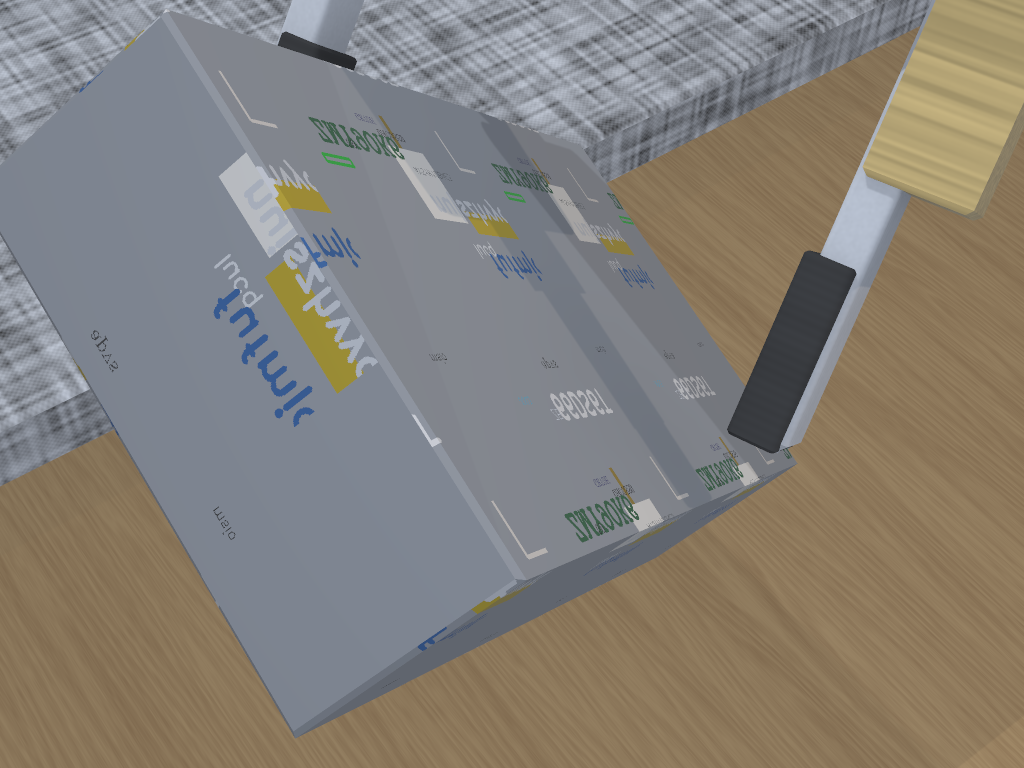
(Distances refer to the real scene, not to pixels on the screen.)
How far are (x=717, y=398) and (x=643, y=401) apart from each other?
0.046 metres

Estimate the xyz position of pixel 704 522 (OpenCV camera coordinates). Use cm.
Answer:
(4.0, 2.9, 31.2)

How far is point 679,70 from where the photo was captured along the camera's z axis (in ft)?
2.045

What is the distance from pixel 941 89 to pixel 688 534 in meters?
0.125

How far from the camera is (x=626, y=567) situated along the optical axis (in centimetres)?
29.0

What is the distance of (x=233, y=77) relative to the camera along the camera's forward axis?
0.193m

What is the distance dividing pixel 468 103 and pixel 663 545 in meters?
0.345

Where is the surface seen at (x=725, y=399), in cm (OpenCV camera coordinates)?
(4.2, 0.3, 30.1)

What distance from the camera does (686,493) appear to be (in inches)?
9.55

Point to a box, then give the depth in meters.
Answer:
(368, 353), 0.179 meters

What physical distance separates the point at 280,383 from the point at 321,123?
4.4 cm

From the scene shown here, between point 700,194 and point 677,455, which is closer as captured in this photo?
point 677,455

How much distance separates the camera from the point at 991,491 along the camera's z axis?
4.127 ft

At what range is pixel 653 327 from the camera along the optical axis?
0.948ft

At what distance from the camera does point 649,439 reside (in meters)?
0.244

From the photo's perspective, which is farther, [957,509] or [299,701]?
[957,509]

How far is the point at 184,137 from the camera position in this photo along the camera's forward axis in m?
0.187

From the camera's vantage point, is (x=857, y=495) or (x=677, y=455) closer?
(x=677, y=455)
